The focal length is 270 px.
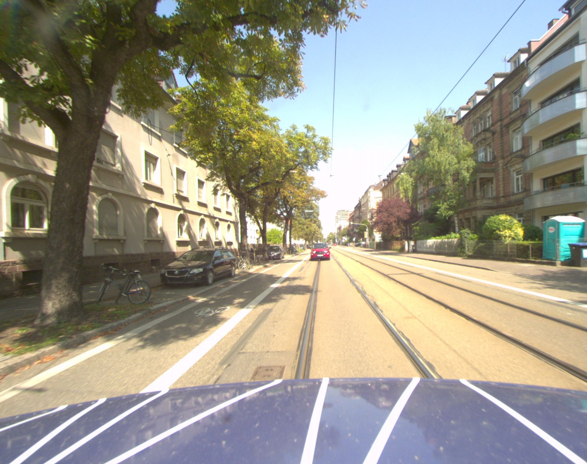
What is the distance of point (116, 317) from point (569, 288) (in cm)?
1274

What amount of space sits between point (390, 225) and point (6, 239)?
39770 mm

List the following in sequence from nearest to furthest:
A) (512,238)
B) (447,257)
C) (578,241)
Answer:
(578,241) → (512,238) → (447,257)

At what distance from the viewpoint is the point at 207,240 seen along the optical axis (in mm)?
22388

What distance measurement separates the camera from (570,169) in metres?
15.7

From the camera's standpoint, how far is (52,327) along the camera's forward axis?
553 cm

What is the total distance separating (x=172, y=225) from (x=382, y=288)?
1386 centimetres

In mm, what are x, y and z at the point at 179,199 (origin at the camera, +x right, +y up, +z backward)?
(-7276, 2072, -18717)

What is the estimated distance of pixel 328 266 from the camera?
1786 cm

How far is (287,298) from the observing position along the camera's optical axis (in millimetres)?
8151

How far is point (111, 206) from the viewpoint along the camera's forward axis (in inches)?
519

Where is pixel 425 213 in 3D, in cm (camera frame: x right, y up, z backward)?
(1891, 262, -3600)

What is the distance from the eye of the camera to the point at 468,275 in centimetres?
1101

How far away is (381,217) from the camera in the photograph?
40.0 metres

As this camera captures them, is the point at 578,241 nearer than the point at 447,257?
Yes

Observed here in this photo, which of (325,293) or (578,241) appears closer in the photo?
(325,293)

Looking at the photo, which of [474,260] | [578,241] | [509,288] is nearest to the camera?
[509,288]

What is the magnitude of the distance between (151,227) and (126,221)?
6.76 ft

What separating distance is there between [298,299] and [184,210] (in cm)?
1382

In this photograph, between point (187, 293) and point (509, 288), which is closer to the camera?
point (509, 288)

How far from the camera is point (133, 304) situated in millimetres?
7779

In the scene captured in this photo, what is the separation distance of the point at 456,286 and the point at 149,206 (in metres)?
15.4

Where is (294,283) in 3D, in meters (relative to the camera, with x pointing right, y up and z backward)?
(0.14, -2.20, -11.34)
